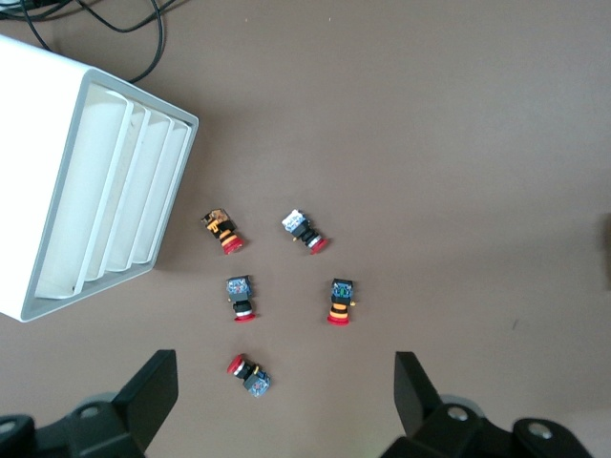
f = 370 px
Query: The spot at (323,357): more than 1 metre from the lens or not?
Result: No
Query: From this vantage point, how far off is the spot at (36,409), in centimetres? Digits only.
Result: 73.3
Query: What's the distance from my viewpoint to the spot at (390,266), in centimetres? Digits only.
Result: 63.9
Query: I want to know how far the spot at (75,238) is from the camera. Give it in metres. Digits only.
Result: 0.430
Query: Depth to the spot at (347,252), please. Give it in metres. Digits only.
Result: 0.643
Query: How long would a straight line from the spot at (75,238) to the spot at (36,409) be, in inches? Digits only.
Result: 21.1
